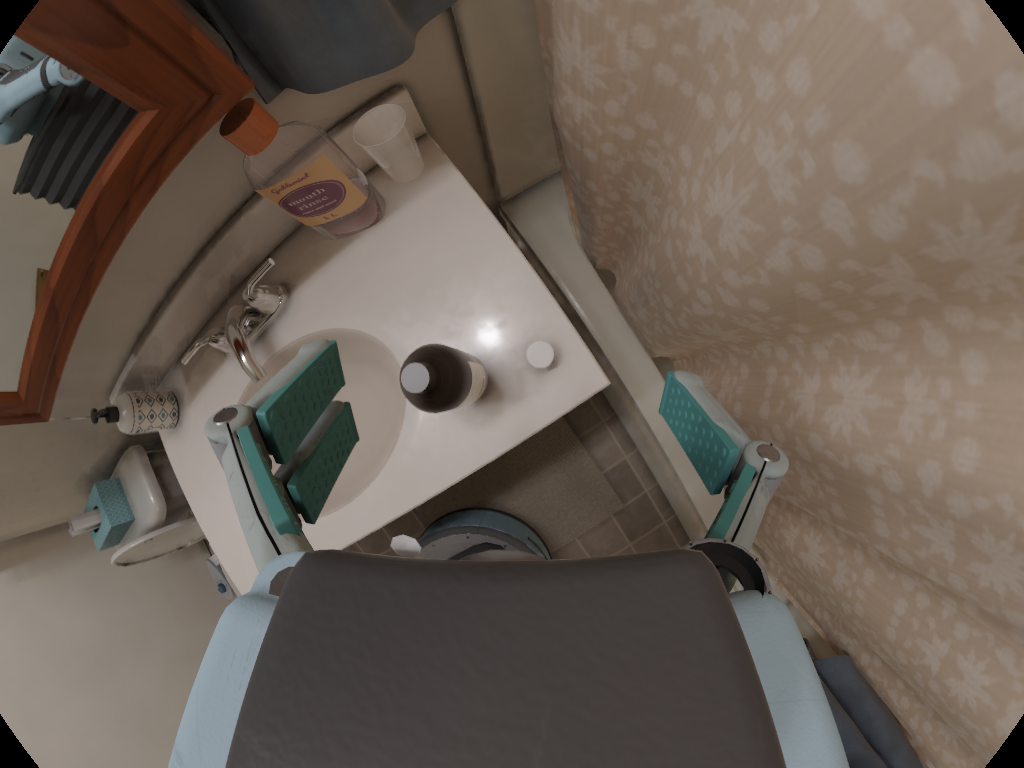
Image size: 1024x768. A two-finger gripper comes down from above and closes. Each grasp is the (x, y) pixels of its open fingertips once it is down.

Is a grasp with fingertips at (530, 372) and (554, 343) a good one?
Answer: Yes

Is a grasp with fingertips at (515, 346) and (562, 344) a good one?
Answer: Yes

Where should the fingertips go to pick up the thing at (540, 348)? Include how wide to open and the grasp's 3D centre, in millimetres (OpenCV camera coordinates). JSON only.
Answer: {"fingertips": [[519, 356], [559, 355]], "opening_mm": 50, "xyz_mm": [34, -35, 453]}

